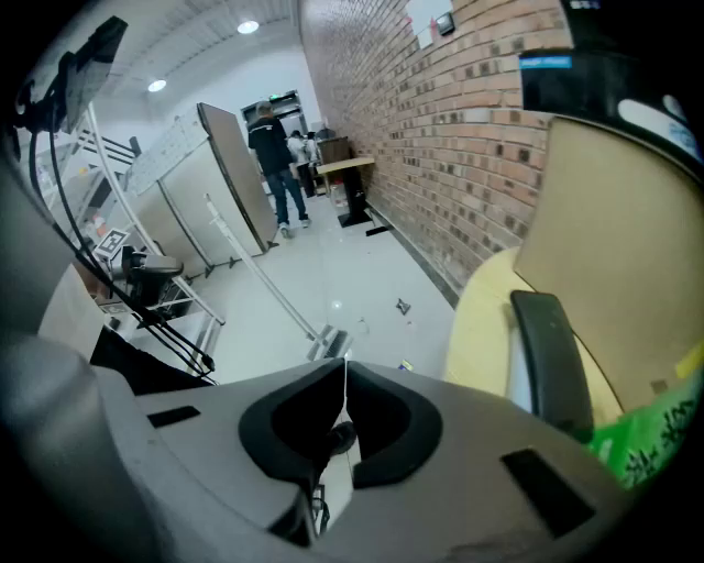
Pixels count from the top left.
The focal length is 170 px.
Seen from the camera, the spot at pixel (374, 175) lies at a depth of 161.5 centimeters.
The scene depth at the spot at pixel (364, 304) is 107.8 centimeters.
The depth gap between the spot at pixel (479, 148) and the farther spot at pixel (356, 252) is 110.4 centimeters.
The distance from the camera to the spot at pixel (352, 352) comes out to 85.5 centimeters.
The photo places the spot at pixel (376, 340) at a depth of 88.0 centimeters.
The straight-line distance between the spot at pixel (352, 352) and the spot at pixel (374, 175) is 172.9 centimeters.
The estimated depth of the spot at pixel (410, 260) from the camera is 131.5 centimeters.
